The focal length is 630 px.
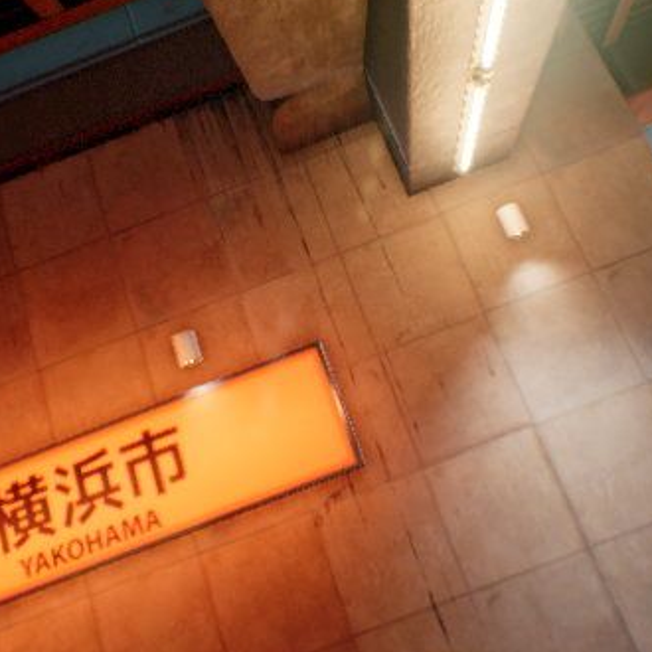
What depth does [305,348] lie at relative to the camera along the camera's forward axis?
8386mm

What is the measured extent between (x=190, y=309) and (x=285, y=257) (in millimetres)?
1506

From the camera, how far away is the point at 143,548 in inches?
325

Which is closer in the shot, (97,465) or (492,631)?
(492,631)

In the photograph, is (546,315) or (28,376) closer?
(546,315)

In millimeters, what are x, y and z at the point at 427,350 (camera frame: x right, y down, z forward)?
(1337, 278, 8371)

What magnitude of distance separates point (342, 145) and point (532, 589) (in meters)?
6.22

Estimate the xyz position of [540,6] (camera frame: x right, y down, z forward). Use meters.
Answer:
(1.88, -2.81, 5.25)

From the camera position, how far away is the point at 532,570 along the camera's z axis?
7835mm

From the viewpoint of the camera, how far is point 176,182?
9.21 metres

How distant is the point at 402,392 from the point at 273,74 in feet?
14.0

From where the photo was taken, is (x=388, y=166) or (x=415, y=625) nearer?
(x=415, y=625)

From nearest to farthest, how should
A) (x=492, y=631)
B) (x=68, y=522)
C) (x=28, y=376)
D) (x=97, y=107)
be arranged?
(x=492, y=631) → (x=68, y=522) → (x=28, y=376) → (x=97, y=107)

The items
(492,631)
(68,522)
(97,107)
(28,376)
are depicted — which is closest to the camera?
(492,631)

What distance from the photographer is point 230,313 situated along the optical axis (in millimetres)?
8788

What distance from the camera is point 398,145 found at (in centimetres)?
774

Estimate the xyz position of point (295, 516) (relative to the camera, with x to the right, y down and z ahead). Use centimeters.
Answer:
(-38, 234, 827)

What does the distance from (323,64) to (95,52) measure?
4617 millimetres

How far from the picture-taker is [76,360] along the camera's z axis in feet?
29.4

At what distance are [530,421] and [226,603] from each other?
439 cm

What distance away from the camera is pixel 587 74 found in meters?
8.66

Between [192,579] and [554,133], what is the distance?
7.61m

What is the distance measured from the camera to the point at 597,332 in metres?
8.13
